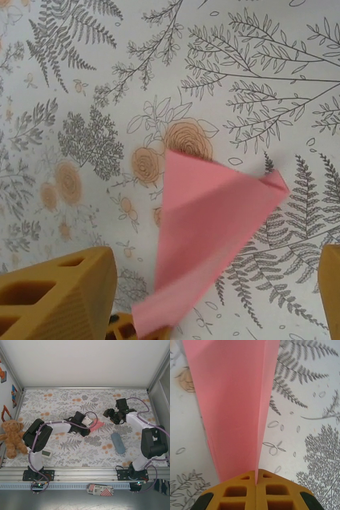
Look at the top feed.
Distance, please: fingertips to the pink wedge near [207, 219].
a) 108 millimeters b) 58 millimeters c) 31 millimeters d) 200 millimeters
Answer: a
